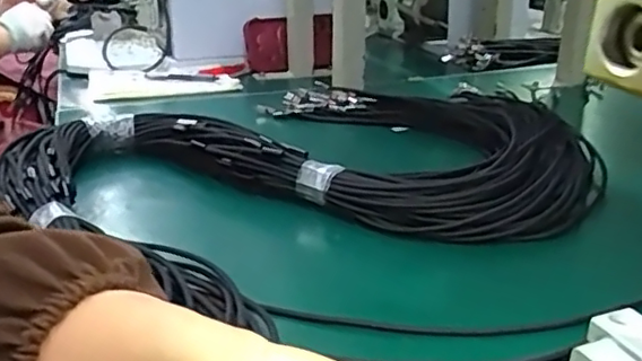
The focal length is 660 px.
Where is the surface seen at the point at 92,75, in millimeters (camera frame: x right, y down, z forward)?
(-319, -147, 916)

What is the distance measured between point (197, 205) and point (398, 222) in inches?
7.70

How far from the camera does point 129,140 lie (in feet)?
2.06

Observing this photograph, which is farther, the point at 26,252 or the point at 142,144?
the point at 142,144

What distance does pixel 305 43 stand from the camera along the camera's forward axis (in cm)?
101.5

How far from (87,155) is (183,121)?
10.8 centimetres

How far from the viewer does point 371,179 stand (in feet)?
1.66

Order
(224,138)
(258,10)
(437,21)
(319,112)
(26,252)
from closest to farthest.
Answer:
(26,252) → (224,138) → (319,112) → (258,10) → (437,21)

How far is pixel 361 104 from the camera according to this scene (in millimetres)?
750

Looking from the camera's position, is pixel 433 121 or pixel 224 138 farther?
pixel 433 121

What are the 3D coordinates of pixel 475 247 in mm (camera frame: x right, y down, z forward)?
(113, 49, 480)

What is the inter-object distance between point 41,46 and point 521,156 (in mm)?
894

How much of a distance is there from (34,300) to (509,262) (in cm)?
34.1

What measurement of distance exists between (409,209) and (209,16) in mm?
711

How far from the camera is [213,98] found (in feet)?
2.76

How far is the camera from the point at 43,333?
22.5 cm

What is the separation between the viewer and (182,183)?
23.41 inches

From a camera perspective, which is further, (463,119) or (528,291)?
(463,119)

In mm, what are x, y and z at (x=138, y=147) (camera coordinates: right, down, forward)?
(-174, -32, 626)

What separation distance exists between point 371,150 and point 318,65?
0.29 m

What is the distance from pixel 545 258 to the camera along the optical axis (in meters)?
0.48

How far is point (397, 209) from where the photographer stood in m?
0.49

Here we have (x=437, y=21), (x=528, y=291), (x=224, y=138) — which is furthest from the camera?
(x=437, y=21)
